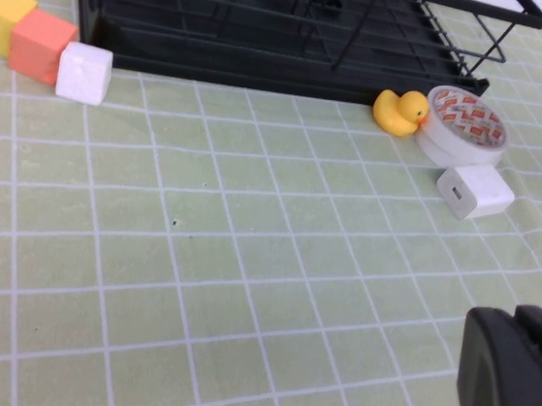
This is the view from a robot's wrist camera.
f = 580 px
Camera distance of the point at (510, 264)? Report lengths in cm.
52.4 centimeters.
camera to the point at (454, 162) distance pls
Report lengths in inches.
22.5 inches.
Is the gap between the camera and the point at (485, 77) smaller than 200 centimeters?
Yes.
